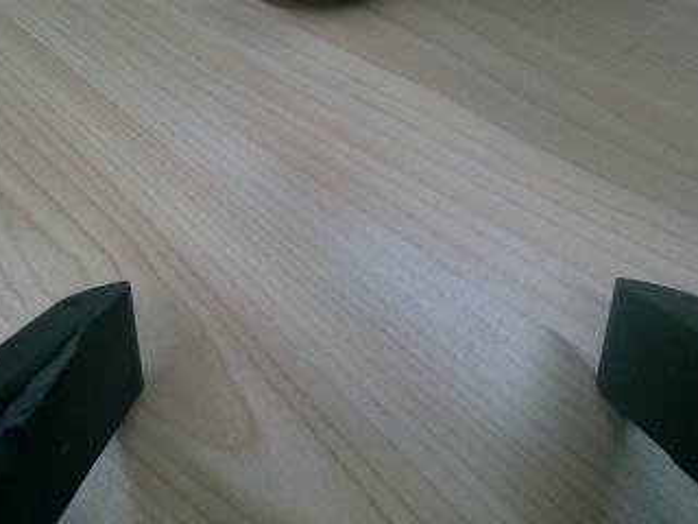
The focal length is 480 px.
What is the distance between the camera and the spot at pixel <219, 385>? It's about 12.0 cm away.
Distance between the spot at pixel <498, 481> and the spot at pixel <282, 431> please ~5.3 cm
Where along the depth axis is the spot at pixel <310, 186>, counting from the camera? 15.0 cm or so.
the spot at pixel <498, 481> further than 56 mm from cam yep
